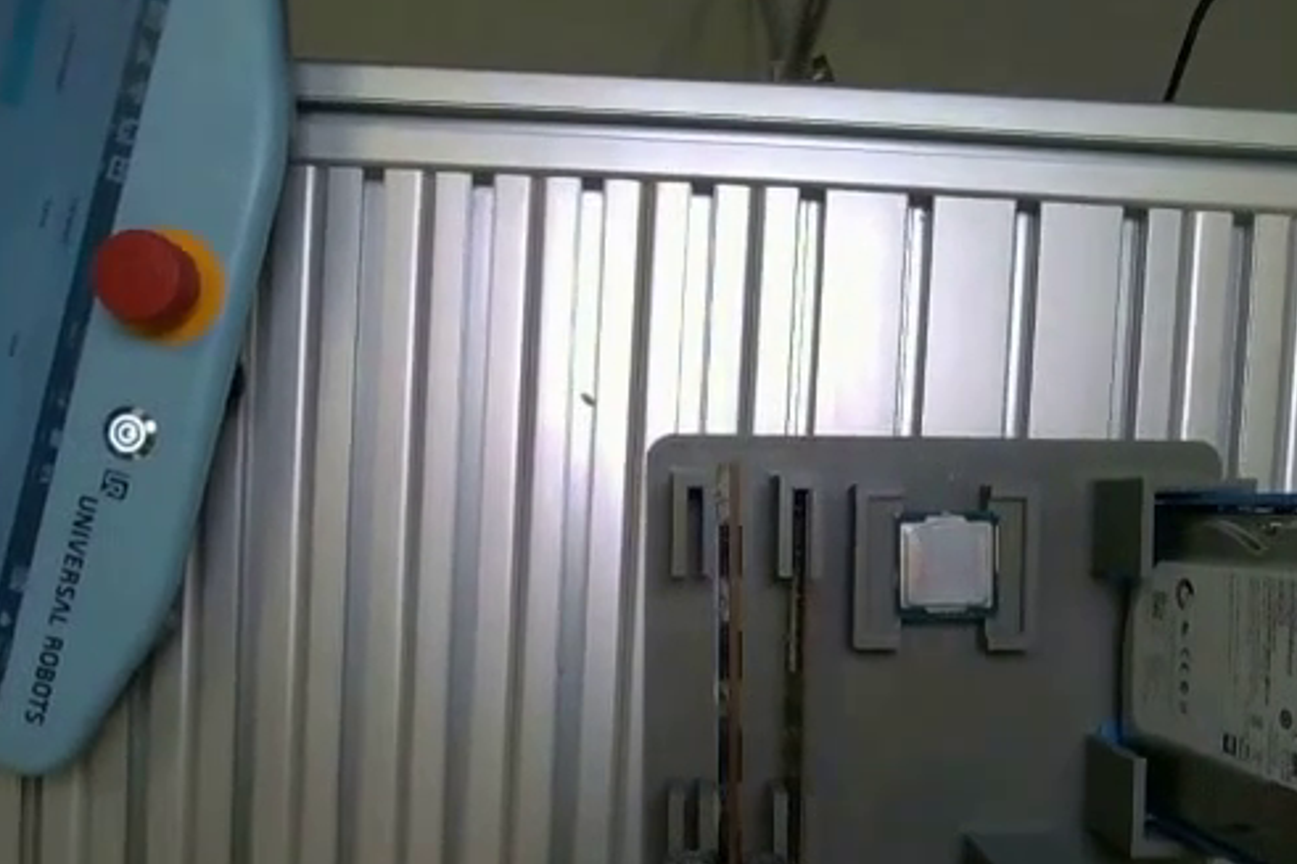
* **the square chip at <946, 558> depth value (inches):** 14.2
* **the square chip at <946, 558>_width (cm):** 3.3
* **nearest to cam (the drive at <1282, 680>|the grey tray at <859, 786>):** drive
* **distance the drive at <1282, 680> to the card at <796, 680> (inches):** 5.9
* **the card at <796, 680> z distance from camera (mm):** 372
